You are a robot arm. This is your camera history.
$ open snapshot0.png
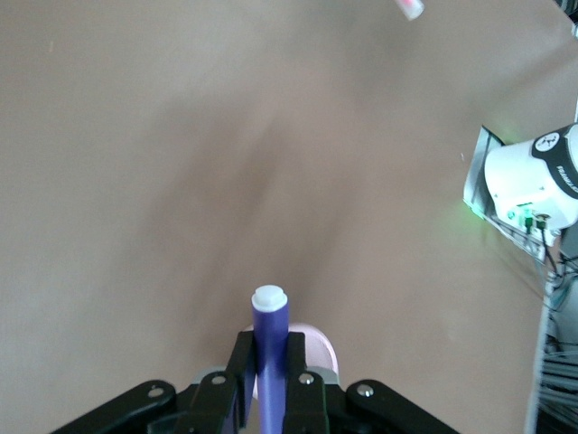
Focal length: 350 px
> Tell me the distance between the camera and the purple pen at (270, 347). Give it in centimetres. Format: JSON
{"value_cm": 15.1}
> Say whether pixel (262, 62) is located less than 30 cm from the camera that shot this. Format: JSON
{"value": false}
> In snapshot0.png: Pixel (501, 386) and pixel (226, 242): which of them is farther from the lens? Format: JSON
{"value": "pixel (501, 386)"}
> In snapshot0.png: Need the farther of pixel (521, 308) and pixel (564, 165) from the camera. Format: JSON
{"value": "pixel (521, 308)"}
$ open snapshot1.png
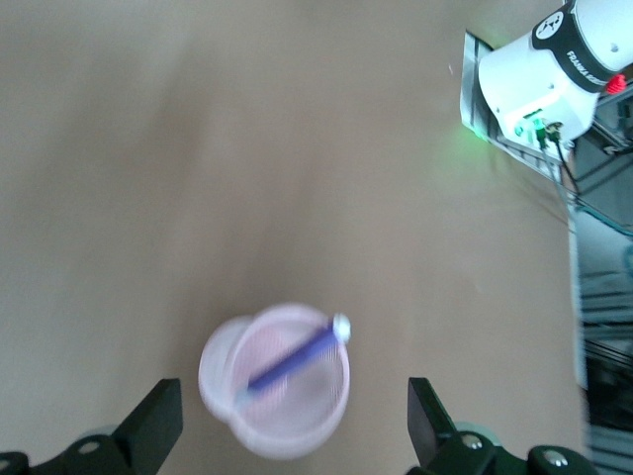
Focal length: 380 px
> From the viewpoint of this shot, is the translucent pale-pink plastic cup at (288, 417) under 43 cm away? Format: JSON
{"value": true}
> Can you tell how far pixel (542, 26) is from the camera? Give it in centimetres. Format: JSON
{"value_cm": 50.1}
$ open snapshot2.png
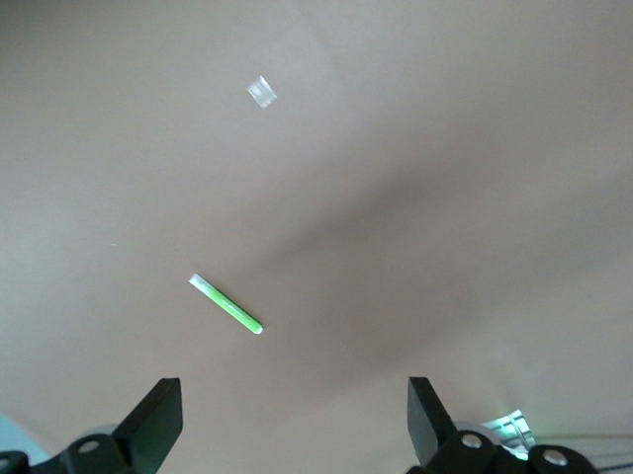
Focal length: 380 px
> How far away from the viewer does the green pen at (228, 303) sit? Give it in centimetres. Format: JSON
{"value_cm": 57.3}
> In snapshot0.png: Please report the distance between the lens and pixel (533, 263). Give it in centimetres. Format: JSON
{"value_cm": 67.8}
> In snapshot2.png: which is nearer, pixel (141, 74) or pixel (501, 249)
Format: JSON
{"value": "pixel (141, 74)"}
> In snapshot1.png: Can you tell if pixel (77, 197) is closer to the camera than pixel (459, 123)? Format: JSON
{"value": true}
